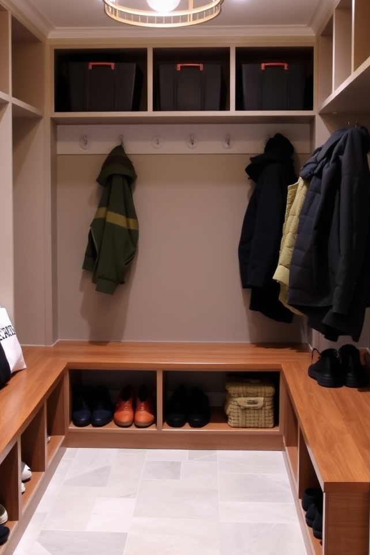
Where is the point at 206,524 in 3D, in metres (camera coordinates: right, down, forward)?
(0.09, 1.08, 2.87)

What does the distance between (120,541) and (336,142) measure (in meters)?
1.94

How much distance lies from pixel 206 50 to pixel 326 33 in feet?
2.42

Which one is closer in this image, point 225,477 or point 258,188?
point 225,477

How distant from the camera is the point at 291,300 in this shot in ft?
9.43

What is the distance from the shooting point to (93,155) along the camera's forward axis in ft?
13.5

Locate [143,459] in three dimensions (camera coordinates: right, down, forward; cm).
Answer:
(-23, 99, 356)

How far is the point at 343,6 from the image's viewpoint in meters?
3.04

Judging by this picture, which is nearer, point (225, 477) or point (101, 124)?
point (225, 477)

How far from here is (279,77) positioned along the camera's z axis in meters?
3.75

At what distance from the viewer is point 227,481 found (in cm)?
329

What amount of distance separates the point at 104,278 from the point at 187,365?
79cm

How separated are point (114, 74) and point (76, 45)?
0.33m

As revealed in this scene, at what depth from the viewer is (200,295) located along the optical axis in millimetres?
4232

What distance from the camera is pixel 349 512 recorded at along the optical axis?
2.21m

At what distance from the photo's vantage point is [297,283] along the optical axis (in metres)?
2.86

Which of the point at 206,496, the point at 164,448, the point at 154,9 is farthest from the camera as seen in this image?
the point at 164,448

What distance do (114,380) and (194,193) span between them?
1345 mm

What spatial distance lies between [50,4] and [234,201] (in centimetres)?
168

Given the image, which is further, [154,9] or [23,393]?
[23,393]

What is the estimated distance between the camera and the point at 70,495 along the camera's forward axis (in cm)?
310

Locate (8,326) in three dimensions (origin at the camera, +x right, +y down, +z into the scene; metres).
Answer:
(-0.90, 0.25, 3.23)

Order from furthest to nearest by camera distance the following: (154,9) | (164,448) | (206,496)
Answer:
(164,448)
(206,496)
(154,9)
